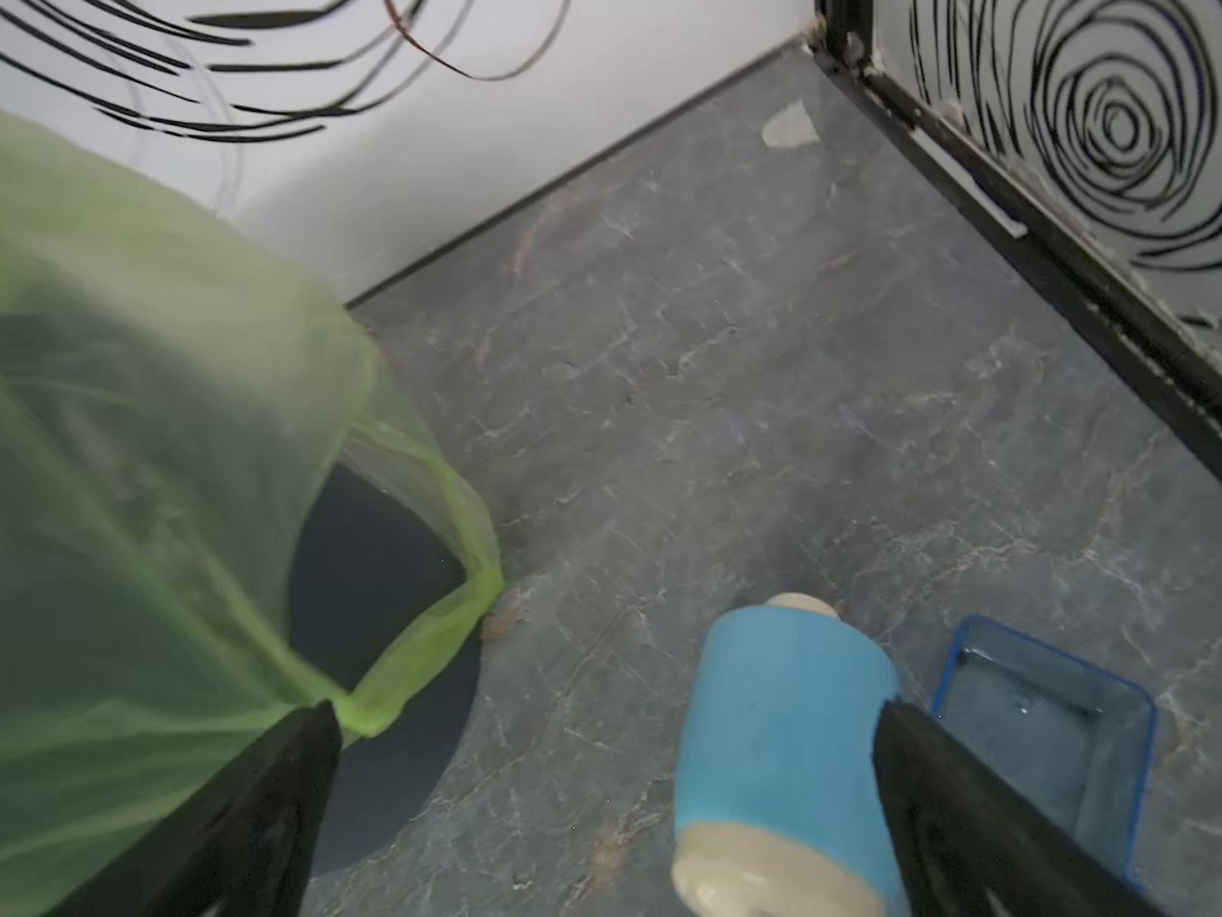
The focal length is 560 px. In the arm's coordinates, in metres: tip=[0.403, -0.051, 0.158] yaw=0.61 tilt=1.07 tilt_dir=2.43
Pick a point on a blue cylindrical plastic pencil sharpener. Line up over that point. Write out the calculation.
Blue cylindrical plastic pencil sharpener: at (784, 730)
Spot straight below the gripper: (703, 749)
Gap right in the picture ≈ 0.020 m
Gap up in the picture ≈ 0.004 m
Picture right, in the arm's axes = (cos(yaw), sin(yaw)) = (cos(0.61), sin(0.61)) = (0.820, 0.573)
Picture up, in the arm's axes = (-sin(yaw), cos(yaw)) = (-0.573, 0.820)
Move = gap right * picture right + gap up * picture up = 0.020 * (0.820, 0.573) + 0.004 * (-0.573, 0.820) = (0.014, 0.015) m
New position = tip + move = (0.403, -0.051) + (0.014, 0.015) = (0.417, -0.036) m
Length of the move = sqrt(0.014^2 + 0.015^2) = 0.021 m
Lined up to begin with (within 0.02 m)? 0.021 >= 0.02, so no
